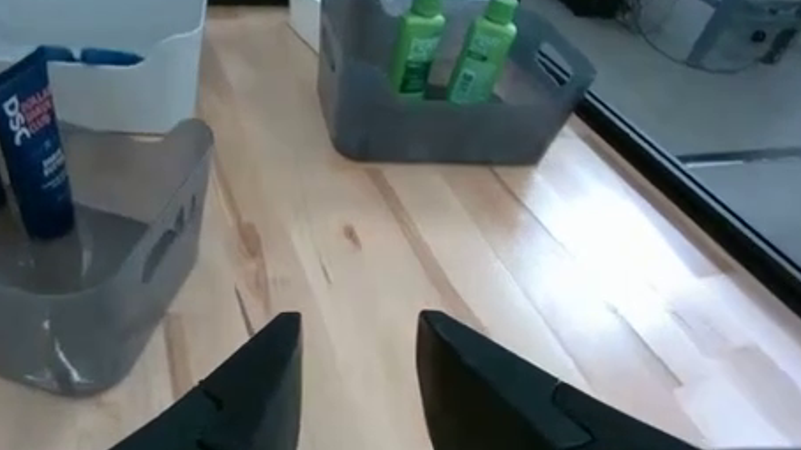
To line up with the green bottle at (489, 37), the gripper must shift right.
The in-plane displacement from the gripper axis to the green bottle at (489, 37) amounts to 5.0 inches right and 1.9 inches up.
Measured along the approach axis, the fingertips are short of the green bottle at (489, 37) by 15.5 inches.
